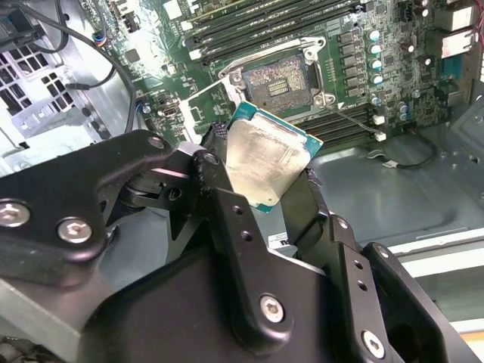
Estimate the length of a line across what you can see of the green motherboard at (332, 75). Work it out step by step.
True size ≈ 31.0 cm
Edge pixels: (131, 75), (470, 75)
Size in the image = 470 - 131 = 339 px
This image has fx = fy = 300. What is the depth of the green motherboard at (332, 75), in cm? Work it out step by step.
Depth = focal length × true size / size in the image = 300 × 31.0 / 339 = 27.4 cm
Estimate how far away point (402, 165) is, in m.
0.286
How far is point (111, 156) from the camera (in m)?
0.086
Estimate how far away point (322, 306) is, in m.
0.079
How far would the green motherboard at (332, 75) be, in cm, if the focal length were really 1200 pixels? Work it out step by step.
Depth = focal length × true size / size in the image = 1200 × 31.0 / 339 = 109.7 cm
